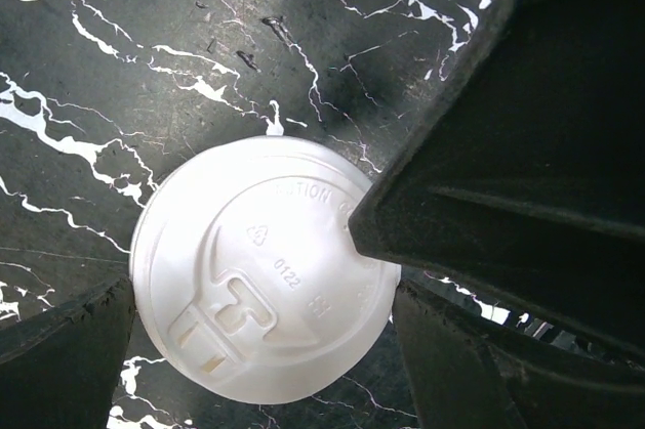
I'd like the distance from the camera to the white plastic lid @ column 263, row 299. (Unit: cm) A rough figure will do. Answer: 14 centimetres
